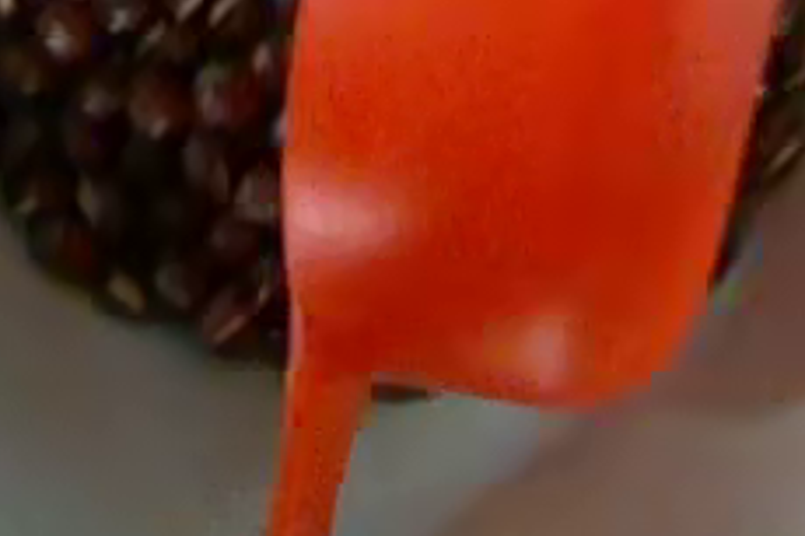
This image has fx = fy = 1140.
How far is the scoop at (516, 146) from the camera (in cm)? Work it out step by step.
True size ≈ 3.7 cm
Edge pixels: (288, 106), (732, 185)
Size in pixels = √((732 − 288)² + (185 − 106)²) = 451 px
Depth = focal length × true size ÷ size in pixels = 1140 × 3.7 ÷ 451 = 9.4 cm
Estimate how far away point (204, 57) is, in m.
0.14
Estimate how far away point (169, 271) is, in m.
0.14
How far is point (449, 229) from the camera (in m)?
0.09
